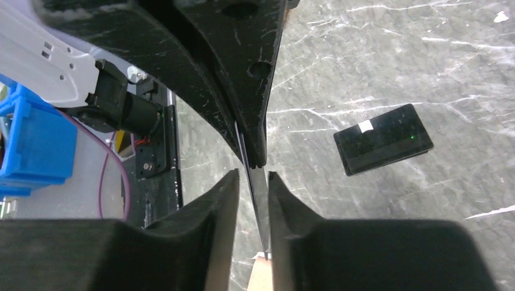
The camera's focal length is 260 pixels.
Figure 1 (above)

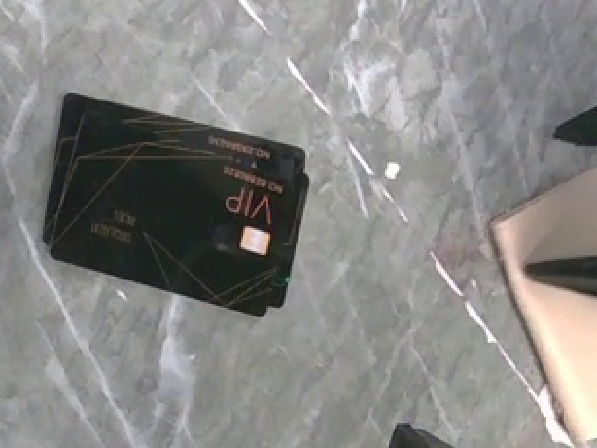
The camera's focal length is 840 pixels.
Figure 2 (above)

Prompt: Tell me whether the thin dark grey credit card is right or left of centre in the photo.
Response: left

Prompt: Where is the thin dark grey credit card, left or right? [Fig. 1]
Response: right

